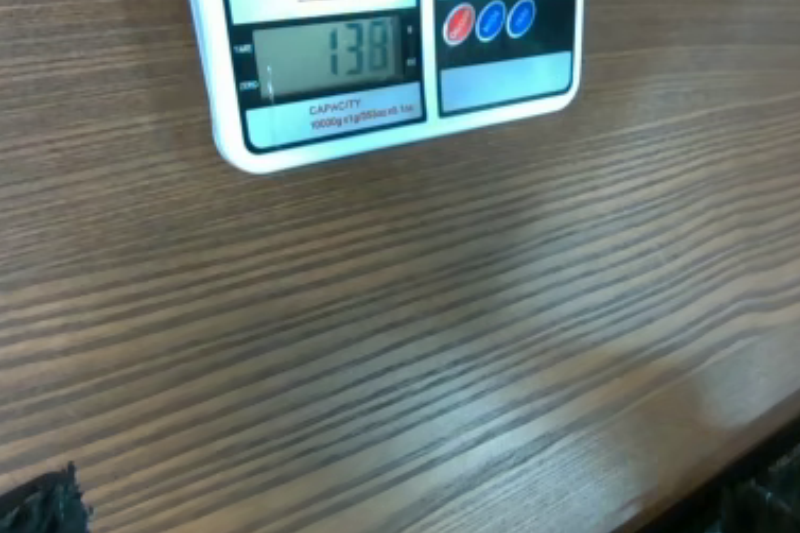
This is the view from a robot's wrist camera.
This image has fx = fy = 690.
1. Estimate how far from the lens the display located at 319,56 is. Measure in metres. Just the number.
0.212
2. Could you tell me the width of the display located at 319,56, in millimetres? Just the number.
19
